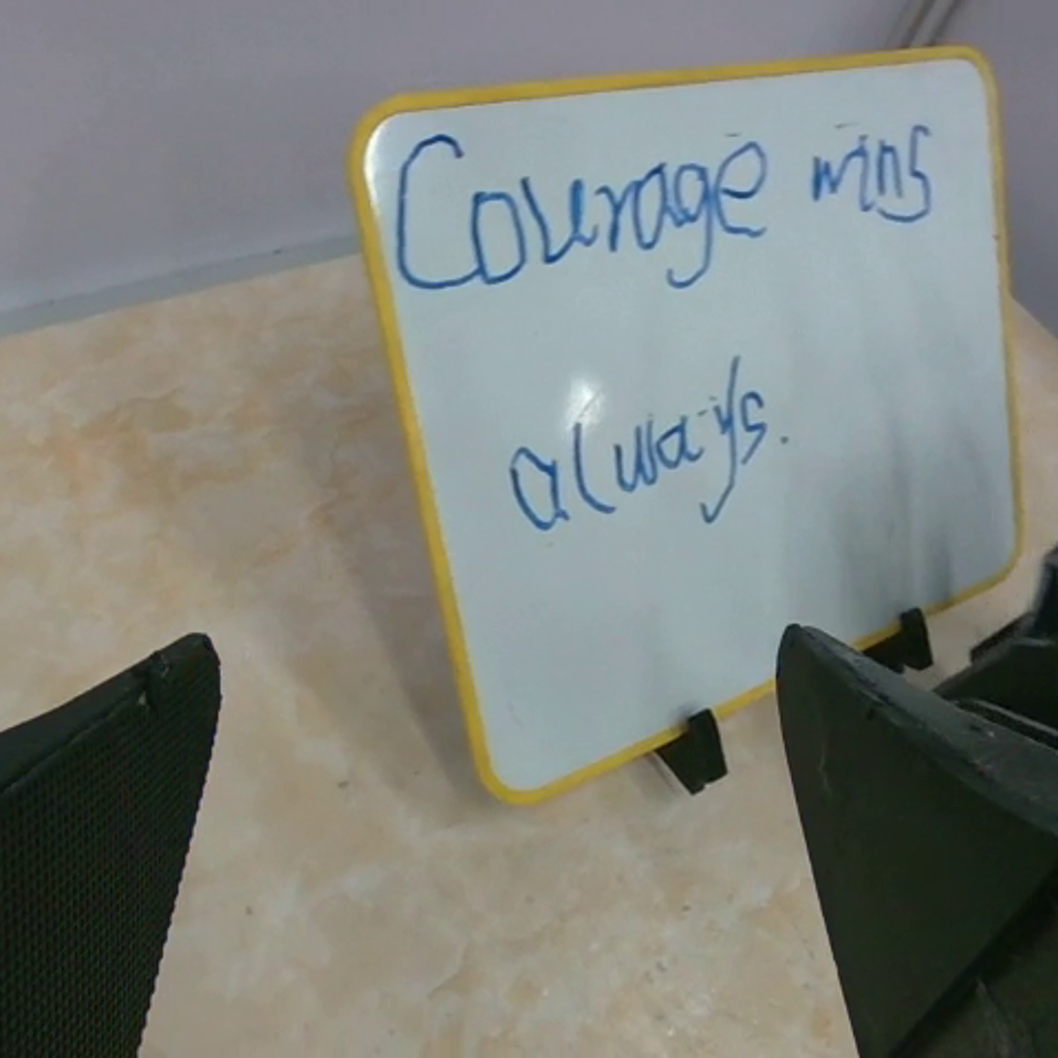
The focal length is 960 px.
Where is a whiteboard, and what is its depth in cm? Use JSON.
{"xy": [717, 419], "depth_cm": 41.7}
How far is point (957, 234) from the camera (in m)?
0.474
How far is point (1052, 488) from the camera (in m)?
0.634
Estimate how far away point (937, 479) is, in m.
0.490
